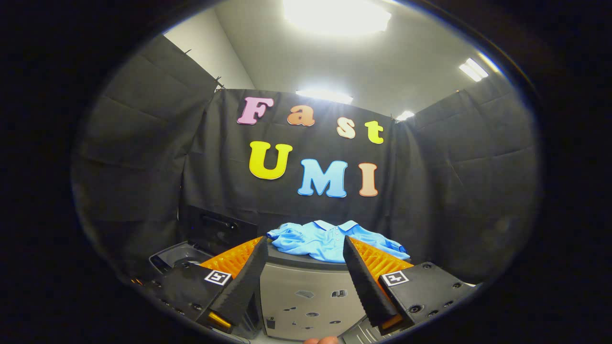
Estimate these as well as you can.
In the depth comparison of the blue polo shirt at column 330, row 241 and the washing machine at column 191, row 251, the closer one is the blue polo shirt.
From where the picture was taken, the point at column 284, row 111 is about 121.4 cm away.
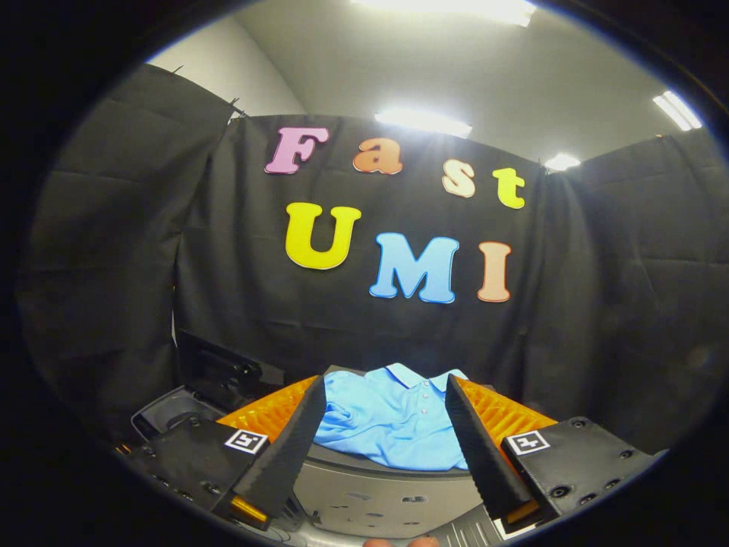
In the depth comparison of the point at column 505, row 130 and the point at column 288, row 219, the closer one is the point at column 288, row 219.
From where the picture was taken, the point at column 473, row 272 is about 101.8 cm away.
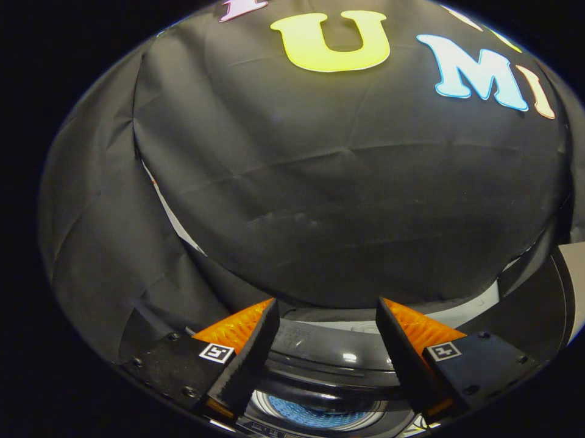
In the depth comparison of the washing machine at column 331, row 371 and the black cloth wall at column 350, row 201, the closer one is the washing machine.
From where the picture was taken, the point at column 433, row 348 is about 5.1 cm away.
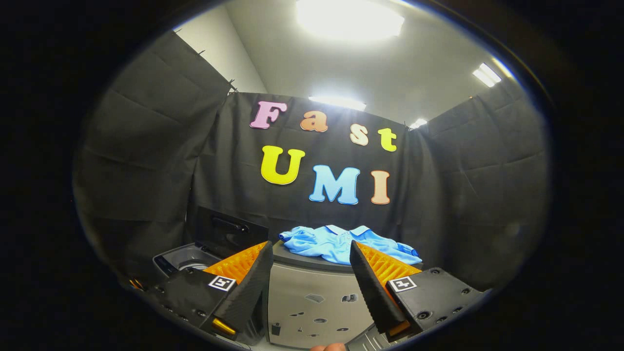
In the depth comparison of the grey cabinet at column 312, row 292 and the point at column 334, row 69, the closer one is the grey cabinet at column 312, row 292.
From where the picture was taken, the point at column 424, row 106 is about 227.2 cm away.
